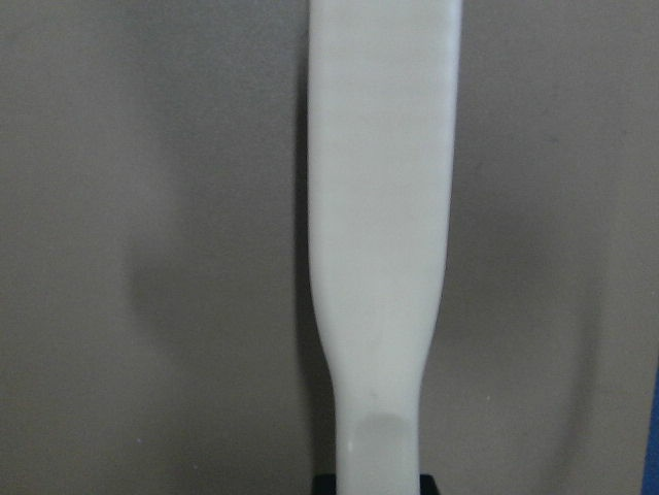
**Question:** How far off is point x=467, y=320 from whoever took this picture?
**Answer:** 210 millimeters

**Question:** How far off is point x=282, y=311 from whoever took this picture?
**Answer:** 204 millimeters

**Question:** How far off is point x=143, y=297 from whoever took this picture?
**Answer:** 199 millimeters

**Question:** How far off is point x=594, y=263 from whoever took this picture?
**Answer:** 212 millimeters

